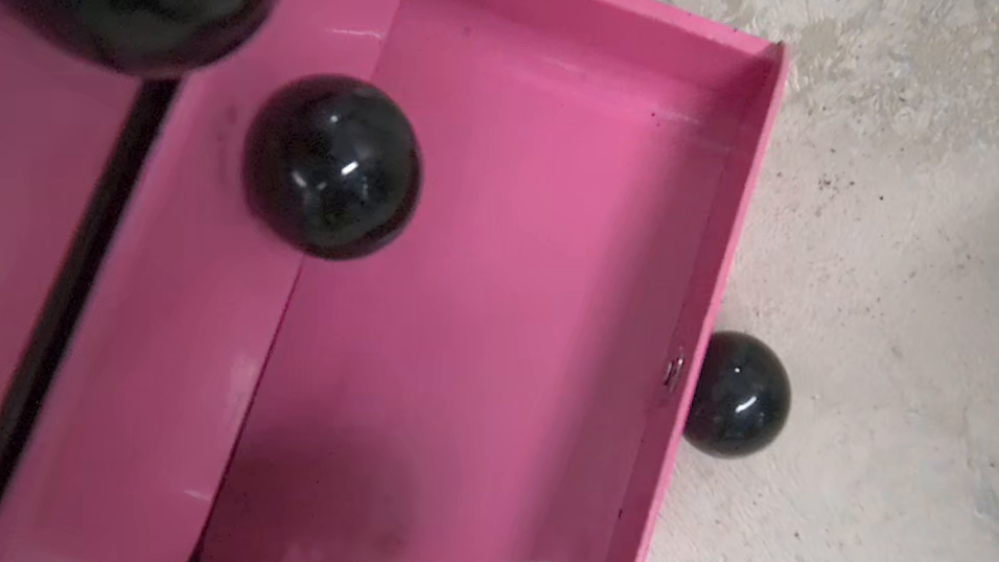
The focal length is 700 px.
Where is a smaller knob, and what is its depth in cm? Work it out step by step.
Position in the image: (330, 164)
Edge pixels: (247, 167), (420, 167)
Span in the image = 420 - 247 = 173 px
True span ≈ 2.8 cm
Distance from the camera = focal length * true span / span in the image = 700 * 2.8 / 173 = 11.3 cm
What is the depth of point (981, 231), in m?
0.208
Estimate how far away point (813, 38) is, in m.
0.222
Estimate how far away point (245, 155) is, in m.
0.116
